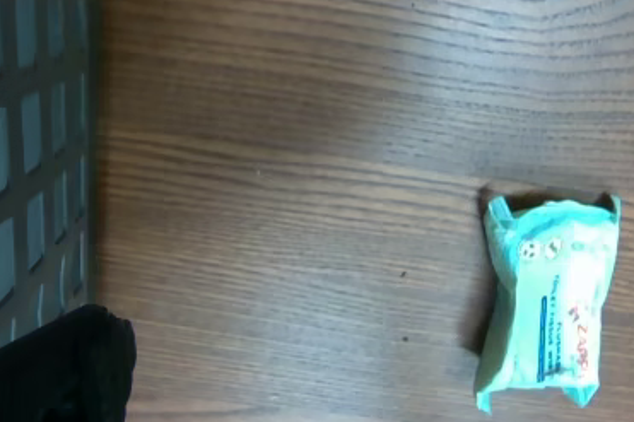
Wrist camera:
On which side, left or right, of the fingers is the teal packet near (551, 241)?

right

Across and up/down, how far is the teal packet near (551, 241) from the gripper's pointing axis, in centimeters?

8.6 to the right / 9.9 down

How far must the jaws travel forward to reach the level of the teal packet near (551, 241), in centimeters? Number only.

16.4

